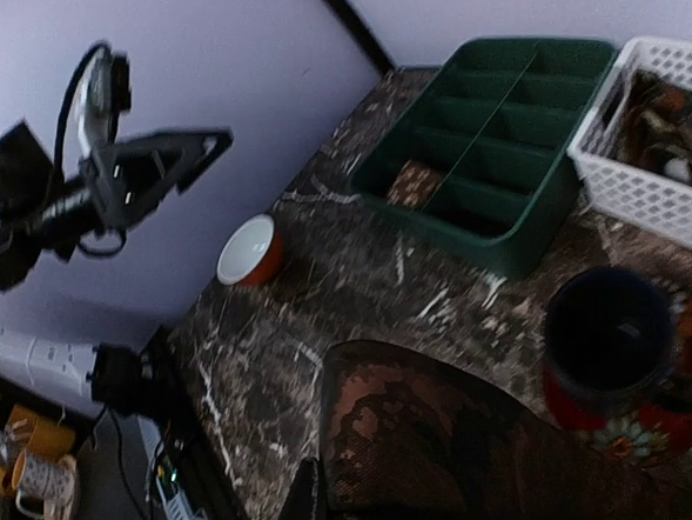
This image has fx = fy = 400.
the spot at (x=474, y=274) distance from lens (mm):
416
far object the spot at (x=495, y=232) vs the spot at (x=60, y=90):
spot at (x=60, y=90)
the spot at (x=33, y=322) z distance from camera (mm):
577
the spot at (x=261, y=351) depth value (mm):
543
